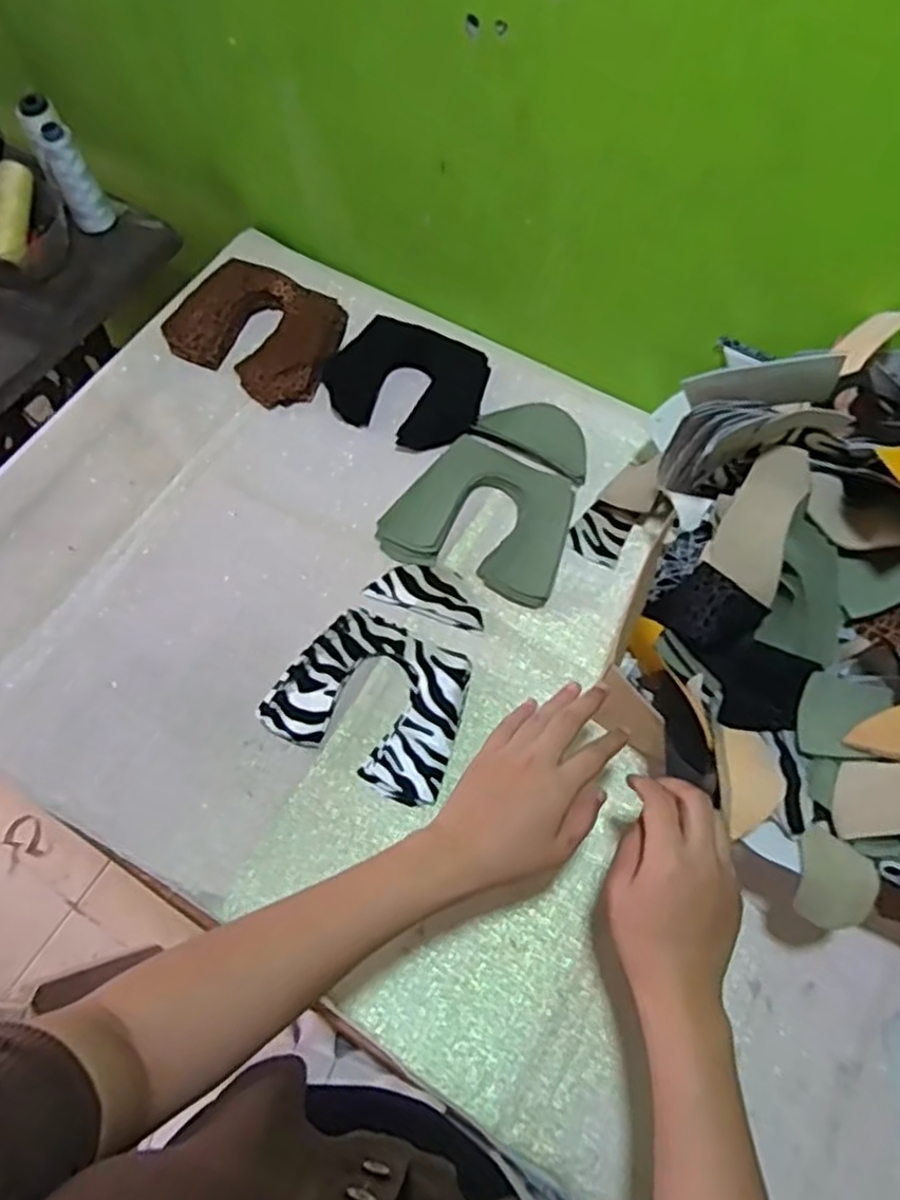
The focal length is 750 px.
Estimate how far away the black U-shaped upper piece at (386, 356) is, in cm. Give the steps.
Edges: (336, 354), (478, 418)
Actual span ≈ 15.9 cm
Span in the image = √((478 − 336)² + (418 − 354)²) = 156 px
Distance = focal length × actual span ÷ span in the image = 750 × 15.9 ÷ 156 = 76.4 cm
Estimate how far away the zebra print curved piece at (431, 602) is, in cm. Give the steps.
Edges: (366, 586), (484, 626)
Actual span ≈ 11.1 cm
Span in the image = √((484 − 366)² + (626 − 586)²) = 125 px
Distance = focal length × actual span ÷ span in the image = 750 × 11.1 ÷ 125 = 66.6 cm
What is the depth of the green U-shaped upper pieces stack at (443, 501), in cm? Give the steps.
Edges: (380, 517), (555, 580)
Actual span ≈ 17.1 cm
Span in the image = √((555 − 380)² + (580 − 517)²) = 186 px
Distance = focal length × actual span ÷ span in the image = 750 × 17.1 ÷ 186 = 69.0 cm
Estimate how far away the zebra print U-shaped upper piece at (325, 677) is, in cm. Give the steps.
Edges: (264, 697), (443, 781)
Actual span ≈ 16.5 cm
Span in the image = √((443 − 264)² + (781 − 697)²) = 198 px
Distance = focal length × actual span ÷ span in the image = 750 × 16.5 ÷ 198 = 62.5 cm
